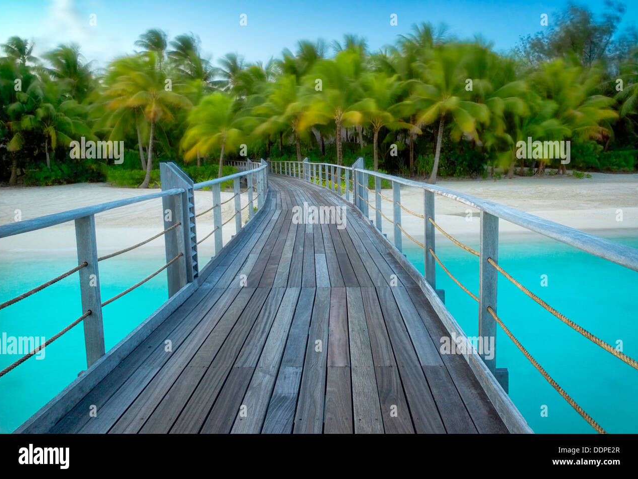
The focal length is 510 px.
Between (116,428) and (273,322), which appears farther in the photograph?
(273,322)

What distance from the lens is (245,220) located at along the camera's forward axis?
15.6 metres

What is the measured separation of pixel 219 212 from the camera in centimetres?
587

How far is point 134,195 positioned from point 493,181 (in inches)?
689

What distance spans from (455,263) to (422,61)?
702 inches

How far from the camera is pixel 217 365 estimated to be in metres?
2.90

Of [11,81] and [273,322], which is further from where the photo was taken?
[11,81]

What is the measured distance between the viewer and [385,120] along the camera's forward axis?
80.1 feet

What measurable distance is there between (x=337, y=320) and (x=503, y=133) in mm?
23745

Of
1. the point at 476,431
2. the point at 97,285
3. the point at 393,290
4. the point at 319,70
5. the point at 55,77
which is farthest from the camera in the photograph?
the point at 55,77

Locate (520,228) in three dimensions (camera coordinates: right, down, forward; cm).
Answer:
(482, -26, 1219)

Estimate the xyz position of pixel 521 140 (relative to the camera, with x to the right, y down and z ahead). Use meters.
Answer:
(10.48, -5.09, 26.31)

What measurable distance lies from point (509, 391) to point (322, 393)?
16.2 feet

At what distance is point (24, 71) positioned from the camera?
29572 mm

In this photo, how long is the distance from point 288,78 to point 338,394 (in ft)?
90.1

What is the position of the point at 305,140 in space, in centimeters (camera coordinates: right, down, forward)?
(-88, -648, 3328)

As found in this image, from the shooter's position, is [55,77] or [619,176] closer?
[619,176]

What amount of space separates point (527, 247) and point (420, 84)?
1420 cm

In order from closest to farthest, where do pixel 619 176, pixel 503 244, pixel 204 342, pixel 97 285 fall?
1. pixel 97 285
2. pixel 204 342
3. pixel 503 244
4. pixel 619 176

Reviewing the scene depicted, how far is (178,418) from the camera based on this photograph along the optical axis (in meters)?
2.28

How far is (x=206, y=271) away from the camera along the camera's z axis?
5.16 metres

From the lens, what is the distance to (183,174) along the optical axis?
445 centimetres

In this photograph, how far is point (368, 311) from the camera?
393cm
